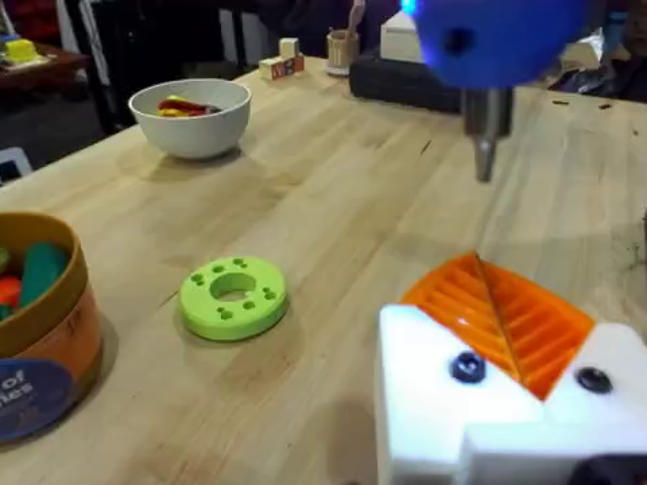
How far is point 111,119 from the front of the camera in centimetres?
294.6

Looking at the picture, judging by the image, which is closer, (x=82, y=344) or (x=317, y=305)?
(x=82, y=344)

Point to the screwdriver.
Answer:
(496, 54)

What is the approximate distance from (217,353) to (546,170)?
1.547 feet

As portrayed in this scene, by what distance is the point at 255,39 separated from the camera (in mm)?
3085

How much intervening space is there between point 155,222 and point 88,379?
8.70 inches

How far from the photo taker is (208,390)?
0.353 meters

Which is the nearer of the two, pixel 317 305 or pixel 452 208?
pixel 317 305

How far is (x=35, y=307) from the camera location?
28.4 centimetres

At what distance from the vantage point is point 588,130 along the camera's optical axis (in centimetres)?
72.4

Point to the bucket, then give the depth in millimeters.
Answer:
(4,336), 276 millimeters

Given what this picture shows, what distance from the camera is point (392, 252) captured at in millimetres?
479

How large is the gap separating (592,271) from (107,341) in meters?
0.428

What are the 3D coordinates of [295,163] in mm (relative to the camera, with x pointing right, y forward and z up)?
(-35, 644, 103)

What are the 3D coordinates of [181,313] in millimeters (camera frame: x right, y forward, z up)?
(-118, 418, -59)

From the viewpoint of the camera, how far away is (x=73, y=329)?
318 millimetres

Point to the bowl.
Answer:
(190, 115)

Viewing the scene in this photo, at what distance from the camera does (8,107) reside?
11.662 ft

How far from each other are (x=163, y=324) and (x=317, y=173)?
0.948 feet

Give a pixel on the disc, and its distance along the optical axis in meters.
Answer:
(235, 297), 0.428 meters

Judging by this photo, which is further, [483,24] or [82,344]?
[82,344]
